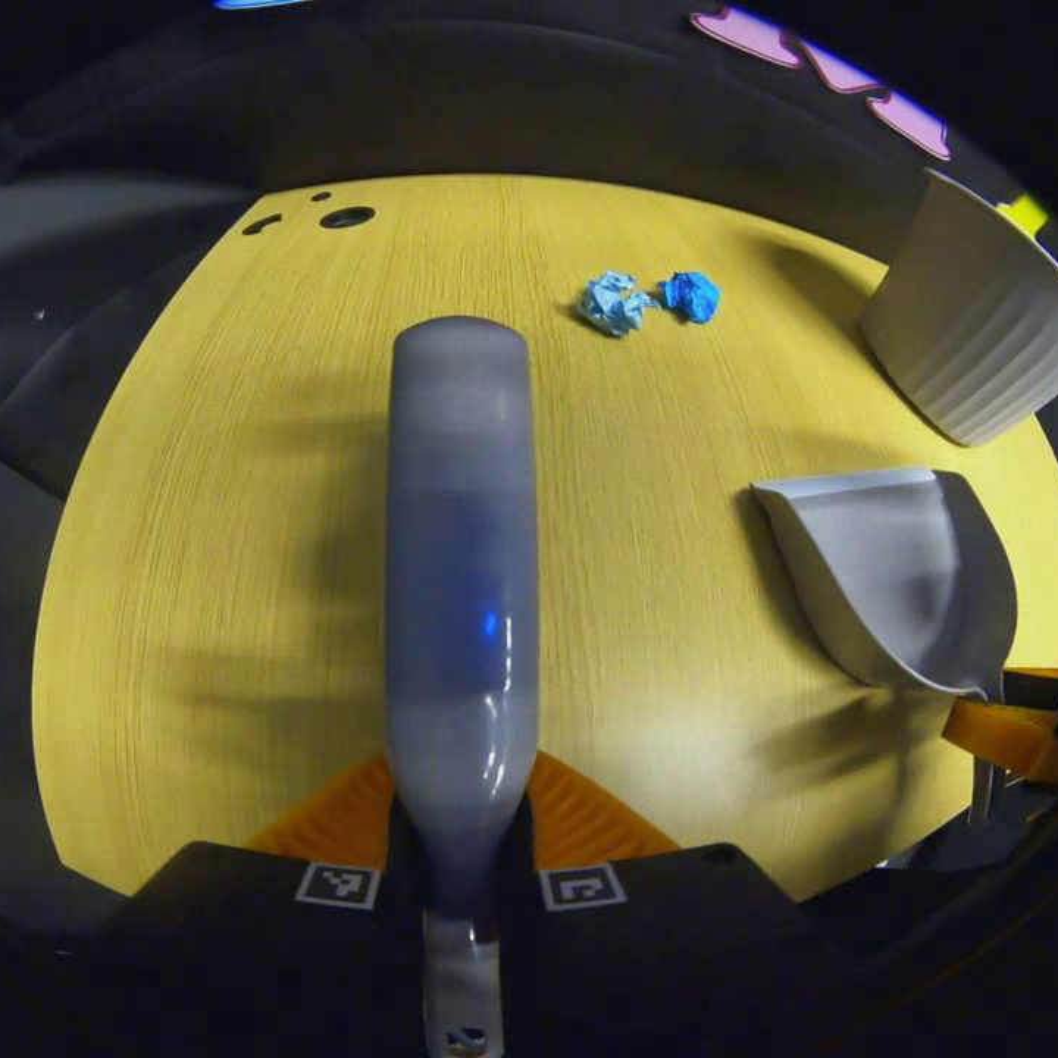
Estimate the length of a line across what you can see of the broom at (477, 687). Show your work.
True size: about 3.6 cm
Opposite edges: (385, 687), (537, 687)
Size in the image = 537 - 385 = 152 px
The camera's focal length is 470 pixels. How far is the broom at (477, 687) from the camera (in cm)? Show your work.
Distance = focal length * true size / size in the image = 470 * 3.6 / 152 = 11.1 cm
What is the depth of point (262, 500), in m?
0.216
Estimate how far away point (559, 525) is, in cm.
21.4
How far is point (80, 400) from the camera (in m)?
0.384
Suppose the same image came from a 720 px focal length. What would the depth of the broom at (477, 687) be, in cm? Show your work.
Distance = focal length * true size / size in the image = 720 * 3.6 / 152 = 17.1 cm
